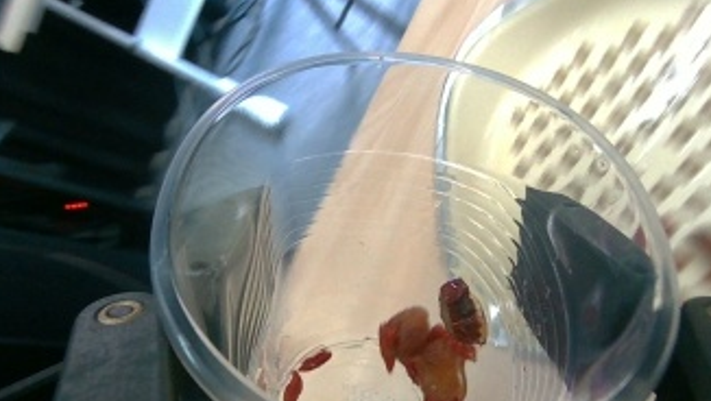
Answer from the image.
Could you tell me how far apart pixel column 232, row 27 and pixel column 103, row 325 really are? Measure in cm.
~210.4 cm

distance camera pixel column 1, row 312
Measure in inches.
The depth is 41.8 in.

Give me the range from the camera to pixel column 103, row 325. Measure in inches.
It's 2.7 in away.

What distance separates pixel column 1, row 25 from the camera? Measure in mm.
1073 mm, roughly.

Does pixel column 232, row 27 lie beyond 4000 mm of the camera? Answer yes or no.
No.

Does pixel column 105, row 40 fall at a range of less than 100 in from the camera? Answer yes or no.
Yes.

